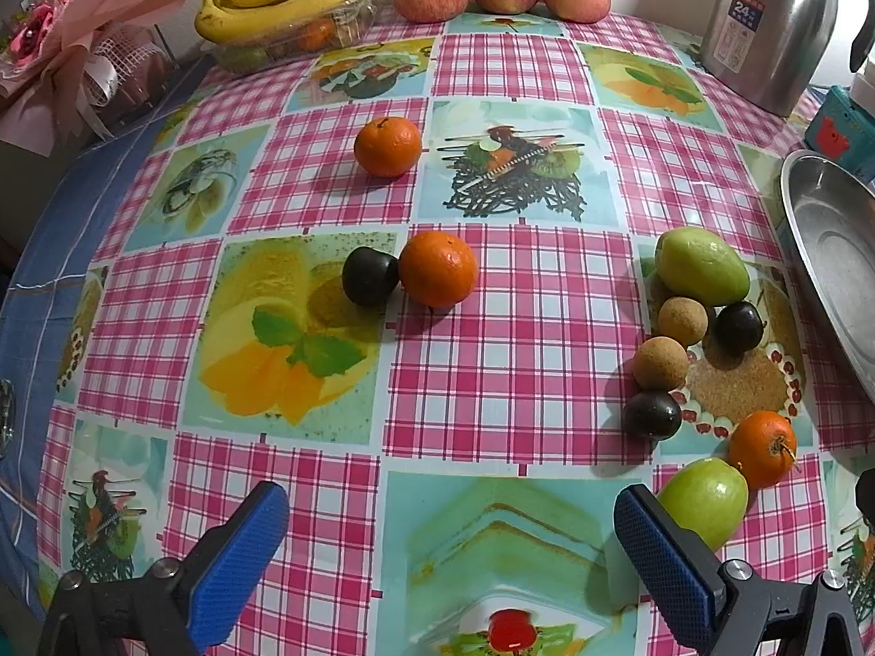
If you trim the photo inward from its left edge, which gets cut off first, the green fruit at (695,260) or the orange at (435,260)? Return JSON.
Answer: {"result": "the orange"}
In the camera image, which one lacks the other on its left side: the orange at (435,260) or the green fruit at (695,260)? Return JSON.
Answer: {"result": "the orange"}
